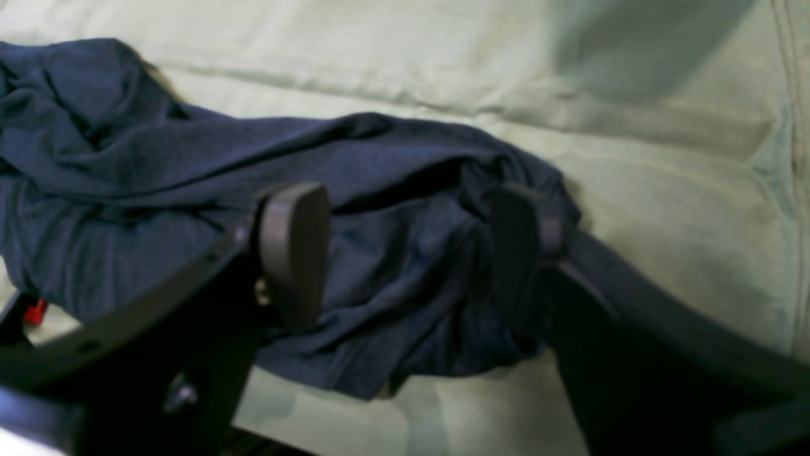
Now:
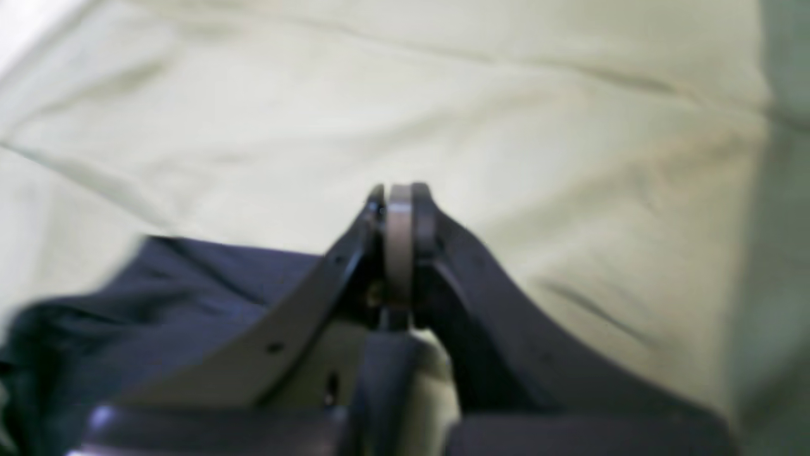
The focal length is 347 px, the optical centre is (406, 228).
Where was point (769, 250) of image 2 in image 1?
out of view
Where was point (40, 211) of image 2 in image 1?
out of view
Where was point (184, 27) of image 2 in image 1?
out of view
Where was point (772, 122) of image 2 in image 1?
out of view
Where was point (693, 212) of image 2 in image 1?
out of view
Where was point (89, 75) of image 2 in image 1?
out of view
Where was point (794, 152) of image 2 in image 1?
out of view
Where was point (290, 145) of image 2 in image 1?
out of view
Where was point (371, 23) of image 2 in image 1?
out of view
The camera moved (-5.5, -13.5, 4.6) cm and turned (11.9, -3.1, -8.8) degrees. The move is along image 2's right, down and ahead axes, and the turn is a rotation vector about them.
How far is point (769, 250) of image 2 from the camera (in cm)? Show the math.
Same point in image 1: out of view, so can't triangulate
Depth by eye: about 19.4 cm
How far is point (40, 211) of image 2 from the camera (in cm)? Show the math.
Same point in image 1: out of view, so can't triangulate
Depth by eye: about 29.7 cm
